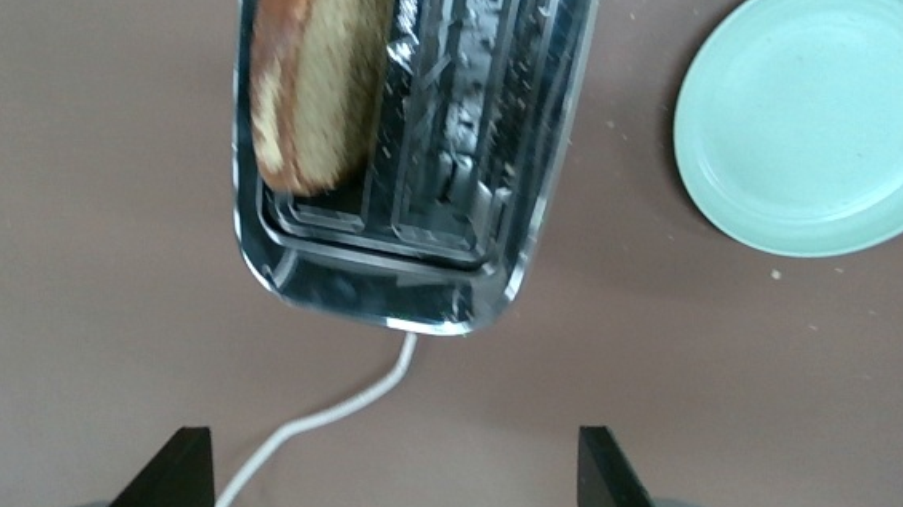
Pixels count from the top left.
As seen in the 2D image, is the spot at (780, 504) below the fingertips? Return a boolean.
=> True.
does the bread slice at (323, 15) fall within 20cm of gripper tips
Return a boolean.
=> true
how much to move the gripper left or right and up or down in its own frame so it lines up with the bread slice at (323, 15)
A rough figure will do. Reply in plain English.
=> Aligning the claw with the bread slice at (323, 15) in the end effector's frame takes 3cm left and 13cm up.
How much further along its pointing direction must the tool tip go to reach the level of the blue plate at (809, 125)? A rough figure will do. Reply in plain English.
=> Measured along the approach axis, the fingertips are short of the blue plate at (809, 125) by 27cm.
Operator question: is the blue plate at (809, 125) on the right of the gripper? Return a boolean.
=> true
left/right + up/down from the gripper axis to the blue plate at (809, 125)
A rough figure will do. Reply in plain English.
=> Aligning the claw with the blue plate at (809, 125) in the end effector's frame takes 27cm right and 9cm up.
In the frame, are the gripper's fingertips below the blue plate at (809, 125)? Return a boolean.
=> True.
